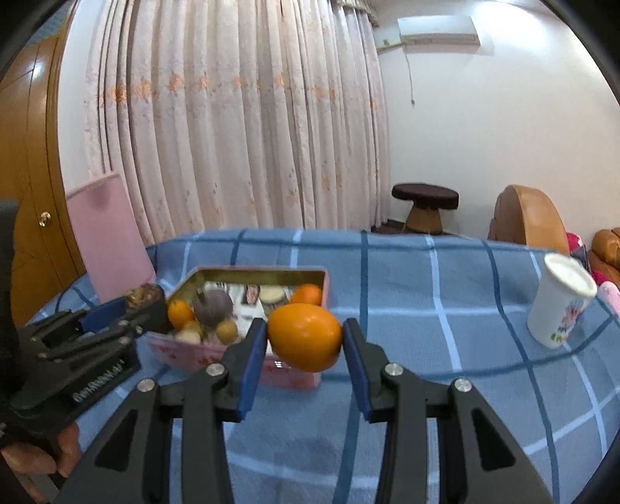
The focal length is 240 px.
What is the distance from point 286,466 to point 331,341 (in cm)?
12.4

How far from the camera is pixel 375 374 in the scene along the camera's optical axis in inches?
2.88

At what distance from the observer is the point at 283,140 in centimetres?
123.3

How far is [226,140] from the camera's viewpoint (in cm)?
105.6

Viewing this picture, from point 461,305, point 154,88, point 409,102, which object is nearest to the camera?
point 461,305

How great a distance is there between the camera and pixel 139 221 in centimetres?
83.3

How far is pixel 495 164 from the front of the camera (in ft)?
5.044

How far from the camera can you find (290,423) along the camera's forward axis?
0.169 metres

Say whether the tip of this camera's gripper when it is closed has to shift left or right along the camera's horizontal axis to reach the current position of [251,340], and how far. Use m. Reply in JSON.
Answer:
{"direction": "left", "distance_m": 0.023}

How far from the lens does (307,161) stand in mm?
1418

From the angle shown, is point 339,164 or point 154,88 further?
point 339,164

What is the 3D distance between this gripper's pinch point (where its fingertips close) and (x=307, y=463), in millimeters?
115

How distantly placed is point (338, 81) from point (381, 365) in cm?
201.5

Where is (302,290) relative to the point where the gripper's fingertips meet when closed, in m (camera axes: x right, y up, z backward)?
(-0.002, 0.007, -0.148)

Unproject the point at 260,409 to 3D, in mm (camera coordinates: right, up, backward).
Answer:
(-38, -130, -183)

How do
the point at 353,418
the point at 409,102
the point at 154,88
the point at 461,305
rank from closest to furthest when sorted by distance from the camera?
the point at 353,418 < the point at 461,305 < the point at 154,88 < the point at 409,102

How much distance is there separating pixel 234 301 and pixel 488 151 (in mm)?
2465

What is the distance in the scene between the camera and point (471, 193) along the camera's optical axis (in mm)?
1836

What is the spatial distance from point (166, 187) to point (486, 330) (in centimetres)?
116.7

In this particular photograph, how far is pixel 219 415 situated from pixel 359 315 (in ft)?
0.810

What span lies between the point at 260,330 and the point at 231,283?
0.259 meters

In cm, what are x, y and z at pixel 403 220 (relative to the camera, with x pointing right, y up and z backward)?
(110.3, 49.3, -241.5)

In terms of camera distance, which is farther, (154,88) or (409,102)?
(409,102)

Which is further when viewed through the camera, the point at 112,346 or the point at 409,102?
the point at 409,102

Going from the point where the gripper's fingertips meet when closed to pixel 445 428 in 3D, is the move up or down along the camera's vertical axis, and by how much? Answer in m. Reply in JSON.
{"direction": "down", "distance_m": 0.017}

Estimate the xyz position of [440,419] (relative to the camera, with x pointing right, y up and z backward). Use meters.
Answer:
(0.049, -0.055, -0.061)

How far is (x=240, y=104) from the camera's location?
991 mm
